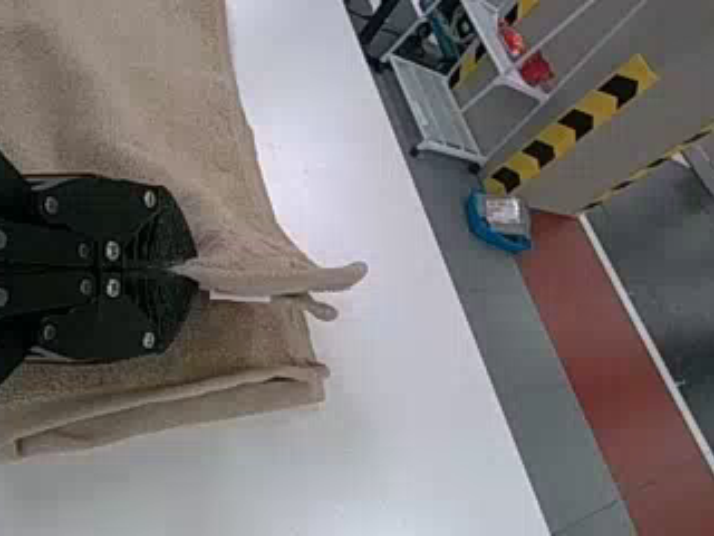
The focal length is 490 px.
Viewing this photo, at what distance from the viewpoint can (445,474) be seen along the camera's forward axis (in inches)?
12.15

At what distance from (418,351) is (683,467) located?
2.340 metres

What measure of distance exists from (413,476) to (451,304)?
14.7cm

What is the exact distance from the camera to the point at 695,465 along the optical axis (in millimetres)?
2126

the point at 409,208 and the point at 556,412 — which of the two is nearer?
the point at 409,208

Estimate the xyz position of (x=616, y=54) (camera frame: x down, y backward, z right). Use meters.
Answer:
(-0.807, -1.809, 0.983)

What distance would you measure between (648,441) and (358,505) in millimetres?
2219

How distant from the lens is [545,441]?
5.380 feet

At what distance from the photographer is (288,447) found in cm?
26.0

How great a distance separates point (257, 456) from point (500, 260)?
1.938 m

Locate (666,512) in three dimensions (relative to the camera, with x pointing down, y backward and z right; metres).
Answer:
(0.933, -1.830, 1.179)

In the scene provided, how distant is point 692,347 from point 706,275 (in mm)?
1165

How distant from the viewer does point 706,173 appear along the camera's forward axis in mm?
5452

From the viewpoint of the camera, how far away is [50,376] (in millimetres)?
206

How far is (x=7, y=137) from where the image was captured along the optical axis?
9.68 inches

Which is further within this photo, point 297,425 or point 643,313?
point 643,313

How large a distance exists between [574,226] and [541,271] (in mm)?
654

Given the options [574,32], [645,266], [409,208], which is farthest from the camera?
[645,266]

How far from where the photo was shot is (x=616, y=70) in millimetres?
1825

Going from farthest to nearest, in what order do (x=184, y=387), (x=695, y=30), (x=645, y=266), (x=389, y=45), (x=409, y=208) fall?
(x=645, y=266) → (x=389, y=45) → (x=695, y=30) → (x=409, y=208) → (x=184, y=387)

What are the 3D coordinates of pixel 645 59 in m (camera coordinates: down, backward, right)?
(-0.770, -1.761, 1.065)

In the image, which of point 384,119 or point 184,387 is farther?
point 384,119

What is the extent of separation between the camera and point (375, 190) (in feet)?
1.365
